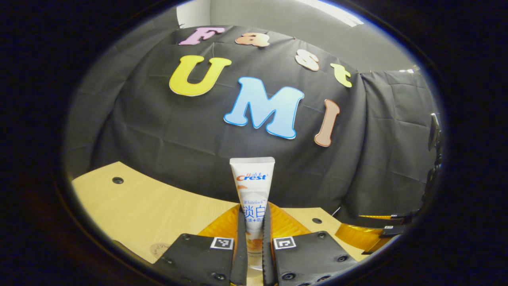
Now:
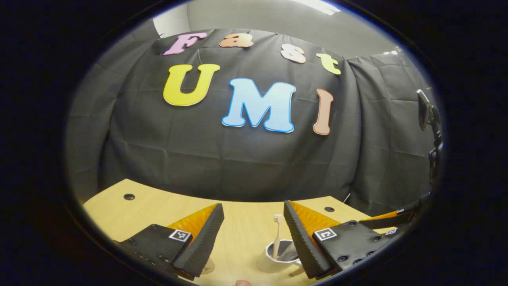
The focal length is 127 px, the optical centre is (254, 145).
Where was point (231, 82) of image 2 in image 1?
[240, 79]
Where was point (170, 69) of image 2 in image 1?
[181, 58]
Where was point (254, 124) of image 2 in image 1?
[256, 126]
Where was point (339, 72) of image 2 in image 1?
[351, 85]
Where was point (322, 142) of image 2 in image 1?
[321, 154]
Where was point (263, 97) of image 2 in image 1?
[270, 100]
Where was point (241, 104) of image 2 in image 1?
[246, 103]
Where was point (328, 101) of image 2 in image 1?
[334, 113]
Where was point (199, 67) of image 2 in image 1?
[210, 60]
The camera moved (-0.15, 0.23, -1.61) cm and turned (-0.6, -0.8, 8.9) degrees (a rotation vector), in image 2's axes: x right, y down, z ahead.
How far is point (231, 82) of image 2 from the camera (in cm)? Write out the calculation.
Match in image 1: (240, 79)
Lens distortion: too large to triangulate
Depth ~ 69.2 cm
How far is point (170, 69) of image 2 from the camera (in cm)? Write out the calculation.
Match in image 1: (181, 58)
Lens distortion: too large to triangulate
Depth ~ 60.1 cm
